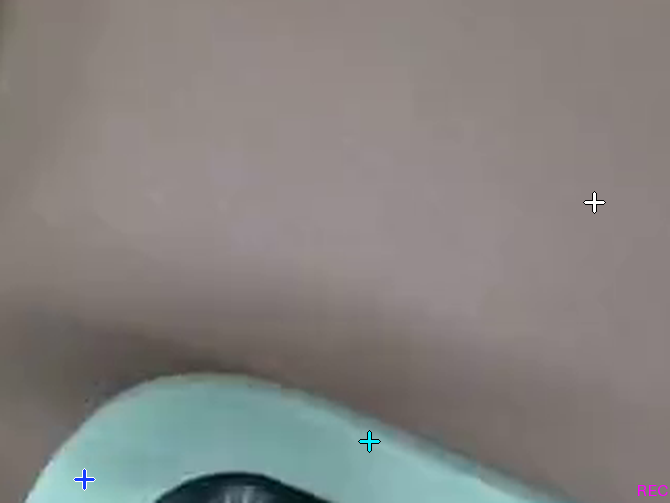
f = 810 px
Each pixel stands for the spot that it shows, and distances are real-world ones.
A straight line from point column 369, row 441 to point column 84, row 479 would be 62mm long.
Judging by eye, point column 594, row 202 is 230mm from the camera.
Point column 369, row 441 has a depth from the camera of 171mm.
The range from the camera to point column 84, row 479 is 168mm.
